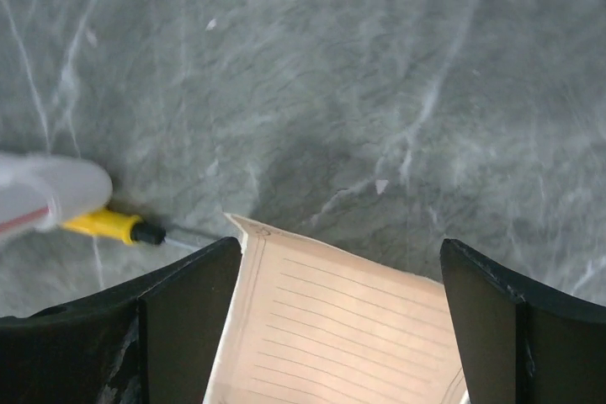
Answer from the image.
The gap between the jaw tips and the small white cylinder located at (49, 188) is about 0.169 meters.
